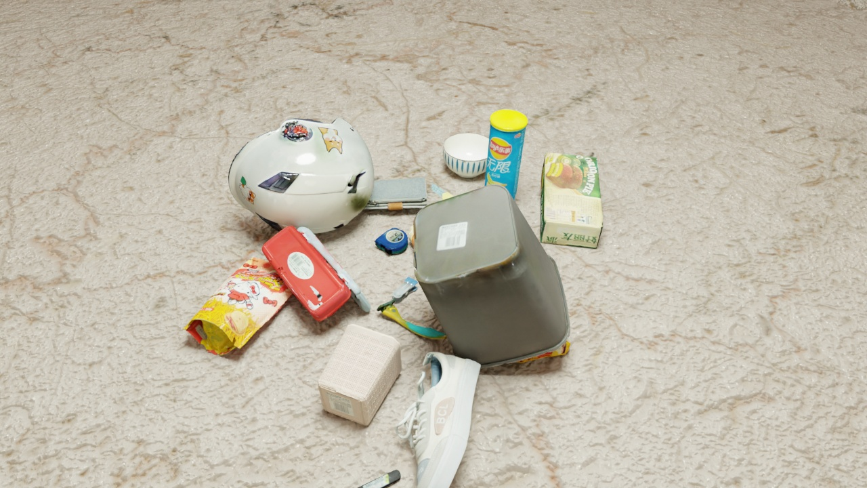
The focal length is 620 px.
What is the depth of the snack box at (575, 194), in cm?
127.9
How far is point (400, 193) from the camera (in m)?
1.272
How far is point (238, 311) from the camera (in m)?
1.020
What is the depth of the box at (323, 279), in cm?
108.5
